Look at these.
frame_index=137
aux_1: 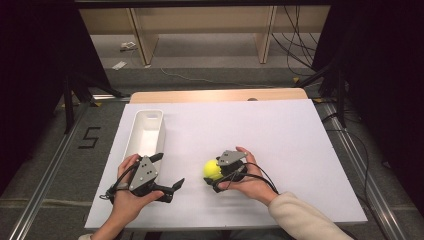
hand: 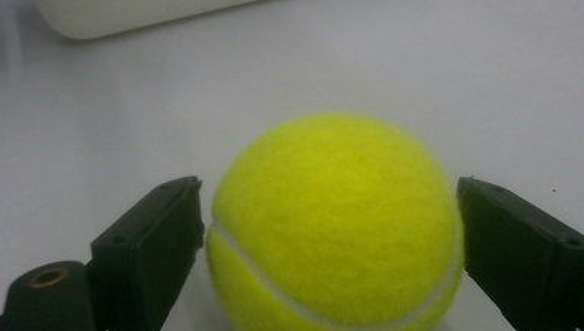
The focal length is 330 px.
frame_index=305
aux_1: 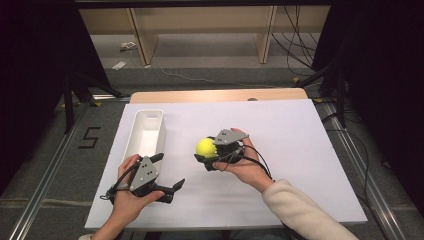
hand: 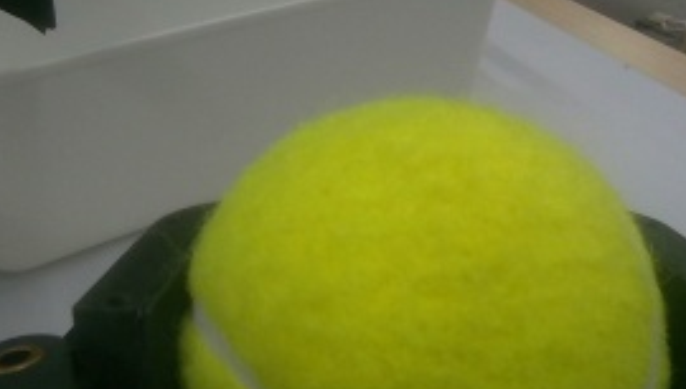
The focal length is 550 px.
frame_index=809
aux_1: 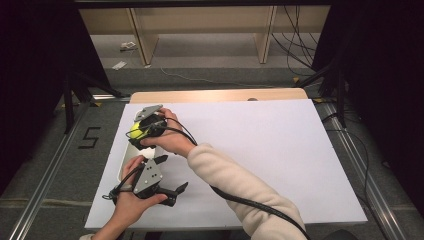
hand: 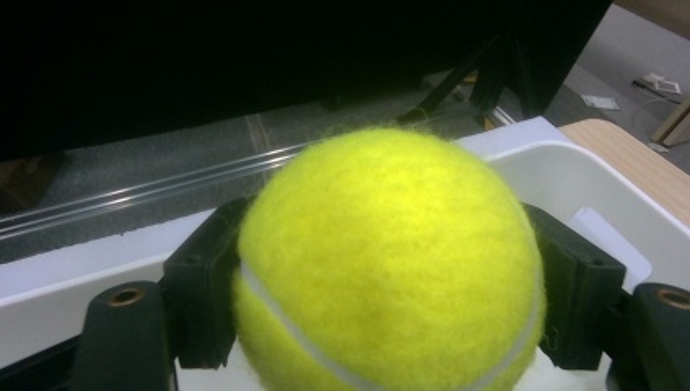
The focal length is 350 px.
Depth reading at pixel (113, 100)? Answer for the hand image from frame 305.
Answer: 0.204m from the camera.
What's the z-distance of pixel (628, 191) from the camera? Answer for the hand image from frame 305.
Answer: Around 0.284m.
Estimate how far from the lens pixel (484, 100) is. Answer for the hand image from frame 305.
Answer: It's roughly 0.343m from the lens.
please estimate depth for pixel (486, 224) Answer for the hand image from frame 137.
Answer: Around 0.079m.
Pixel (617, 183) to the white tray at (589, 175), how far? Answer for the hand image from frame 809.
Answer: Roughly 0.012m.
